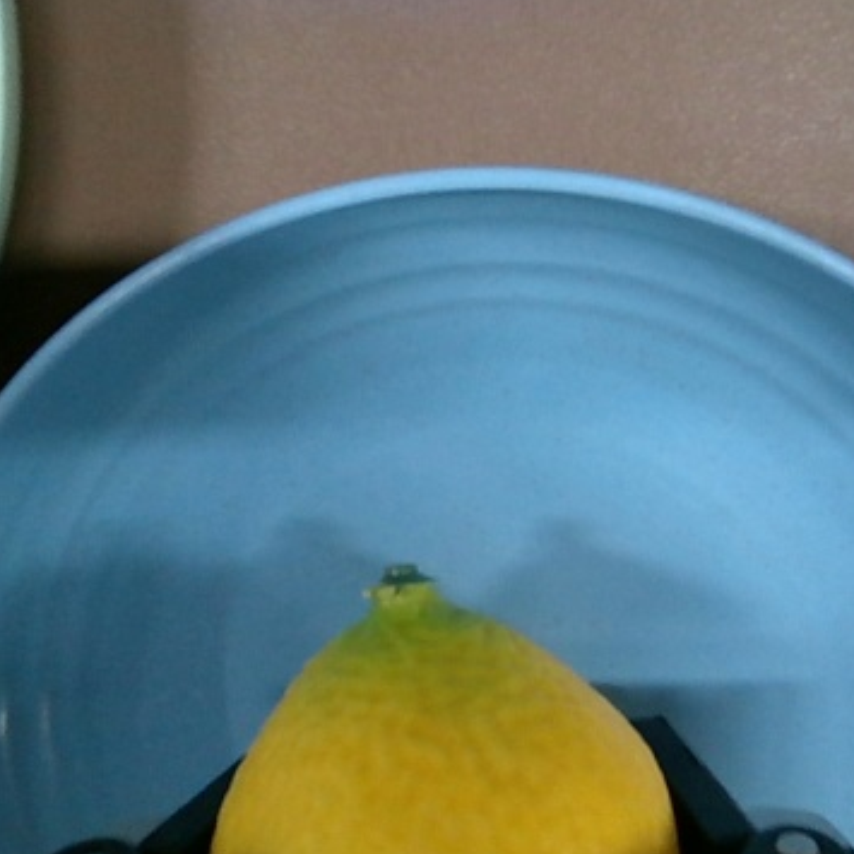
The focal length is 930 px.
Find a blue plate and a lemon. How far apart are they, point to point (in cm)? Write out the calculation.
Blue plate: at (660, 434), depth ≈ 15.1 cm
Lemon: at (446, 809), depth ≈ 9.7 cm
Gap across the image ≈ 4.8 cm
Depth gap = 15.1 − 9.7 = 5.4 cm
Total distance = √(gap across the image² + depth gap²) = √(4.8² + 5.4²) = 7.2 cm
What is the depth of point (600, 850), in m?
0.097
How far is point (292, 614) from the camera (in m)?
0.163
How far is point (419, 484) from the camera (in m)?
0.157
